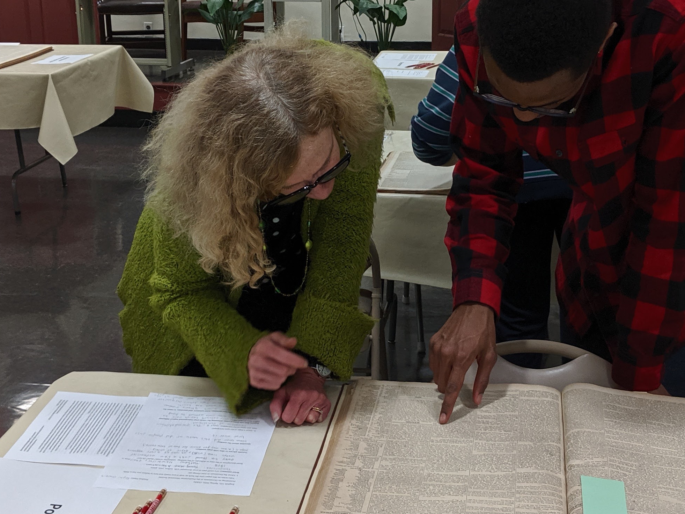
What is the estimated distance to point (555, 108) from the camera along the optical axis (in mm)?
1202

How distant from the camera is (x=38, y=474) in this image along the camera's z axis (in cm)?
116

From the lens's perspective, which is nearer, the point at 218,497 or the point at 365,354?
the point at 218,497

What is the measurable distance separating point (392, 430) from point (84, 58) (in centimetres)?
367

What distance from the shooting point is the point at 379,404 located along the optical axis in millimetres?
1281

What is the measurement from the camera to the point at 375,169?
1426 mm

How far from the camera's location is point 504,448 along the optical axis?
115 cm

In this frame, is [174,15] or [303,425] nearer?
[303,425]

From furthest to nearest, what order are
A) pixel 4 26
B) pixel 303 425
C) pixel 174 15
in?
pixel 4 26
pixel 174 15
pixel 303 425

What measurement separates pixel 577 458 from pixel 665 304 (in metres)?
0.30

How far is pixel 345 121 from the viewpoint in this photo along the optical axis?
4.26 ft

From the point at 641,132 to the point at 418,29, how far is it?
22.7 ft

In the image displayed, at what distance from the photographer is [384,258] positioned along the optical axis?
7.82 ft

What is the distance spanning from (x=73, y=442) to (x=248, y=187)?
404 mm

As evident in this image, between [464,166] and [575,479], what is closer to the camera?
[575,479]

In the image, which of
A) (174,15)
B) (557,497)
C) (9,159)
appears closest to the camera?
(557,497)

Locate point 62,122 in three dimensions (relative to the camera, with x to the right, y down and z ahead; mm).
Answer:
(-1263, -609, 4136)

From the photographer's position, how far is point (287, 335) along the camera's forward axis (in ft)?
4.38

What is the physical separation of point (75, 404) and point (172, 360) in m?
0.19

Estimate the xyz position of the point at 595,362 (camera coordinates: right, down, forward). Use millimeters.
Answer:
(379, 157, 1374)

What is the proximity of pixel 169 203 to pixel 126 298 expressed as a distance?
24cm

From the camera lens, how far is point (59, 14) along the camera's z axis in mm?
8391

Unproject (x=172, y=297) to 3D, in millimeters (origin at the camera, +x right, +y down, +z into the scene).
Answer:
(-250, 58, 1366)
